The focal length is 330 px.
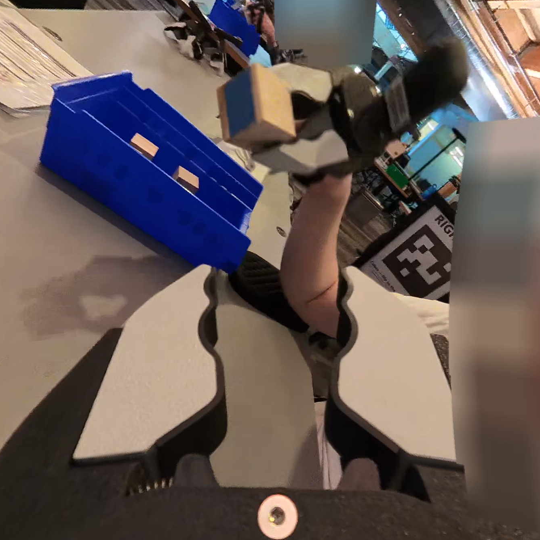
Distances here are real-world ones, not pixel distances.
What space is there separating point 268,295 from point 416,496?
1.659 feet

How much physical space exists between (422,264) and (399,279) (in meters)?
0.07

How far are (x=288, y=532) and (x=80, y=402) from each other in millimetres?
51

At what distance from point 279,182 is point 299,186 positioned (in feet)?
7.52

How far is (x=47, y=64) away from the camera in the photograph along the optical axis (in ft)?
1.95

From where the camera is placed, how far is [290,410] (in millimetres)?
444

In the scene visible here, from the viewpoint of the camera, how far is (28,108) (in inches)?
19.25

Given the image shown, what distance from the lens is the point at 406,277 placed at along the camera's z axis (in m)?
0.89

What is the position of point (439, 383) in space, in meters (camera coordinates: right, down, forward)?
(0.041, 0.027, 0.074)

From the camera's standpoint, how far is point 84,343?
320mm

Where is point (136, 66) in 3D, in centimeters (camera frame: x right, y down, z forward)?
(-35.5, -54.5, 92.8)

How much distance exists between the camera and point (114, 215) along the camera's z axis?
0.46 meters

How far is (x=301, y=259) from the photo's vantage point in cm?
51.3

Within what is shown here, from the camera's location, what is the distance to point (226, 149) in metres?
1.03

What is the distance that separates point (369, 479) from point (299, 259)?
463mm

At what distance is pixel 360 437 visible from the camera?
0.07 m

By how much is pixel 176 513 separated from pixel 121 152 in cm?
43.3

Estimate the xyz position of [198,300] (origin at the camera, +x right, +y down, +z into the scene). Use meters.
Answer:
(-0.022, 0.010, 0.104)
